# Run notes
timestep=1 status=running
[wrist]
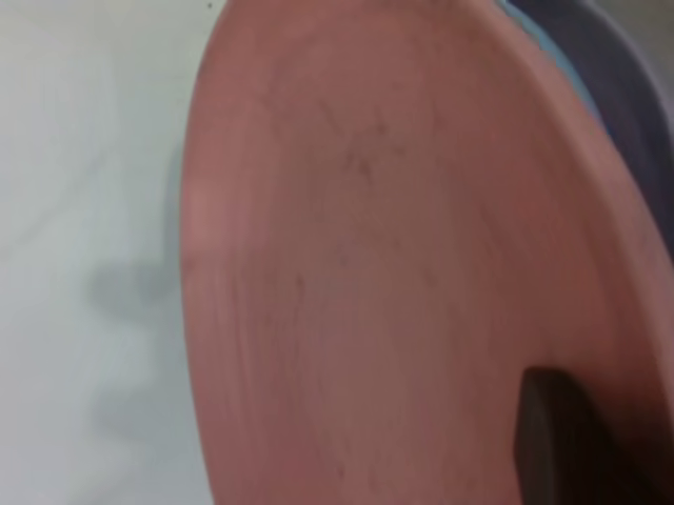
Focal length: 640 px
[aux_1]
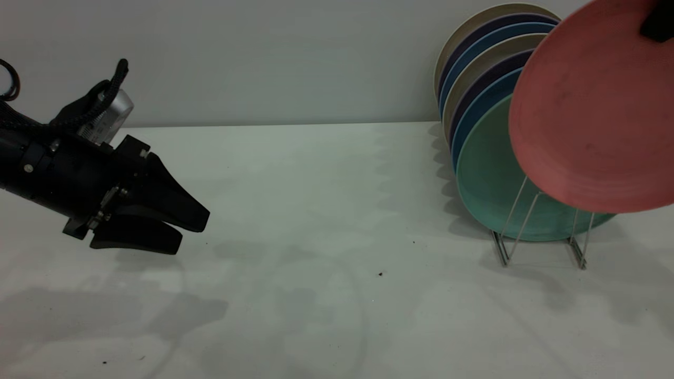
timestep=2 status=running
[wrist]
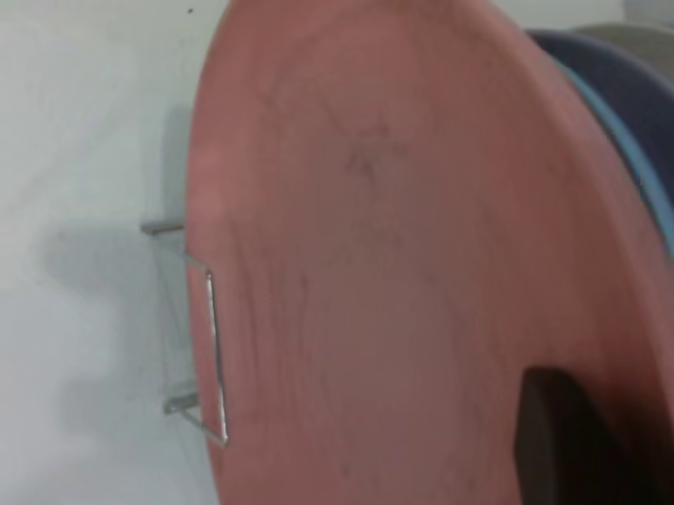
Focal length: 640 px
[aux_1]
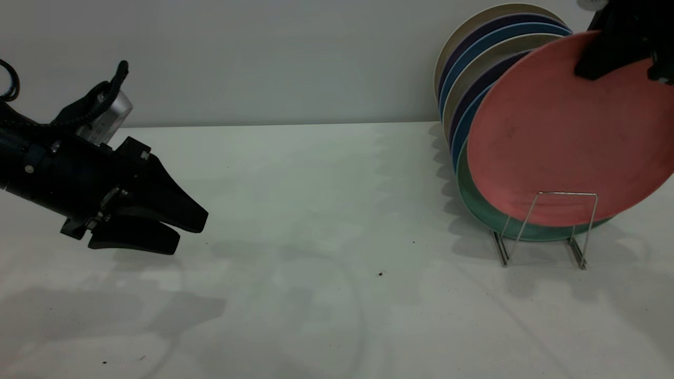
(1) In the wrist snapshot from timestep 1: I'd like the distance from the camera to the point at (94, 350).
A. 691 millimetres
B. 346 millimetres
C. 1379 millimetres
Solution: B.
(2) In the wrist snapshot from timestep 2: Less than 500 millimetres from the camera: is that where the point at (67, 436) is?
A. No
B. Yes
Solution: B.
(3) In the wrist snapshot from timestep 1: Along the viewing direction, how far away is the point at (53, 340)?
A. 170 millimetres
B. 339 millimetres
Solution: B.
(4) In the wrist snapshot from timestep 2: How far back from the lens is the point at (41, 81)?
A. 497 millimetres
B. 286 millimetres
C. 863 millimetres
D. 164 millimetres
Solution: B.
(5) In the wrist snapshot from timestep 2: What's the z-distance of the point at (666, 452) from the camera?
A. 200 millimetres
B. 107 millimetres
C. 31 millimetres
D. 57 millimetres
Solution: B.
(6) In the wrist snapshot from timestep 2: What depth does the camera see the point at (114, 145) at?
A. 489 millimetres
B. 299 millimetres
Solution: B.
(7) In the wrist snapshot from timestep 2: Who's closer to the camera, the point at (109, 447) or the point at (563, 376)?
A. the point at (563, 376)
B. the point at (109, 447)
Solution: A.
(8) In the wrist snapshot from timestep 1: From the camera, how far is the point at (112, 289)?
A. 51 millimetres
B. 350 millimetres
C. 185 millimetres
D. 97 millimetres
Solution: B.
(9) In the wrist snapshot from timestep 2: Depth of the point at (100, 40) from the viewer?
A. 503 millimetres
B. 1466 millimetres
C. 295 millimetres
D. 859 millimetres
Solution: C.
